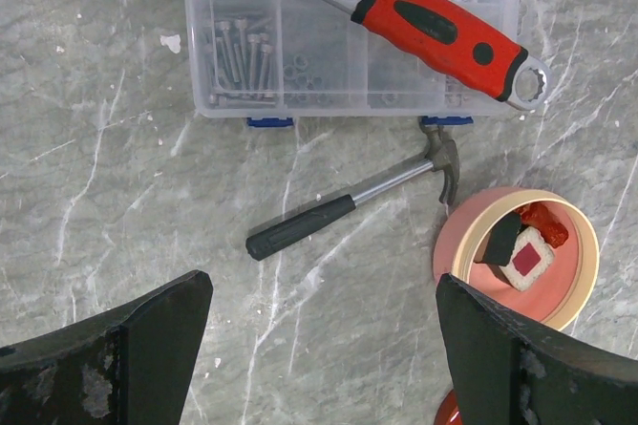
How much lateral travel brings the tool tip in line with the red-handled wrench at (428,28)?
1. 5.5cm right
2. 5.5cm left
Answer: 1
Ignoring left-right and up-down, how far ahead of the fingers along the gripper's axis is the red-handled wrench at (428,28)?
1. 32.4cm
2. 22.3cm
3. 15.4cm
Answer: 3
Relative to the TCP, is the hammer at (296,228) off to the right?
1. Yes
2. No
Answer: 2
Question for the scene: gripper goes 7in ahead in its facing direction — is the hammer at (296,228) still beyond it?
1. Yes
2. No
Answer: 2
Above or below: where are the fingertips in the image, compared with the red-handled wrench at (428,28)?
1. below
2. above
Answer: 1
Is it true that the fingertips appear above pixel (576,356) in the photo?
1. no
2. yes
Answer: 2
